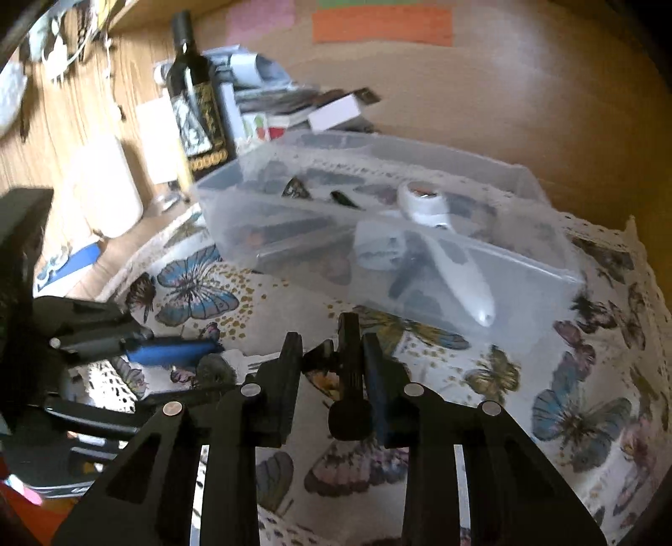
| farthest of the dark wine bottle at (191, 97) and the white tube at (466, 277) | the dark wine bottle |
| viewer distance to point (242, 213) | 15.7cm |
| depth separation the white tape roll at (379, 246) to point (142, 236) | 15.3cm |
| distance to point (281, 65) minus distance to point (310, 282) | 13.9cm |
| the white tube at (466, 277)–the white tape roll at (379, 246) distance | 4.8cm |
